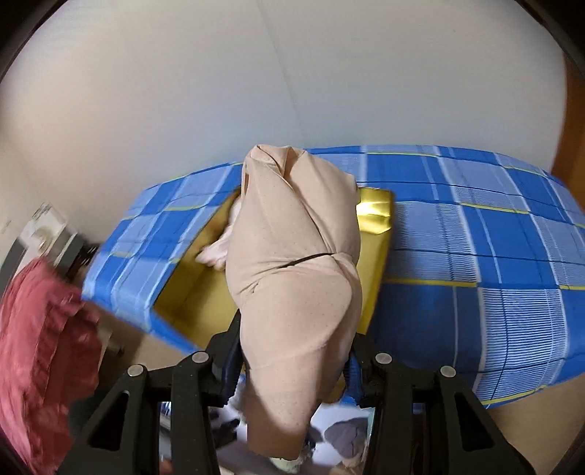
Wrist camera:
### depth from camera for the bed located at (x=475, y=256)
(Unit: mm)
238 mm

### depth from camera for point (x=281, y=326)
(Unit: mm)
82 mm

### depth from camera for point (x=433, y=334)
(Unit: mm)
205 mm

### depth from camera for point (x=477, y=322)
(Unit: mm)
191 mm

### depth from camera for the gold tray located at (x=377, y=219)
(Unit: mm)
304 mm

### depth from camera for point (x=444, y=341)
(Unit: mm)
196 mm

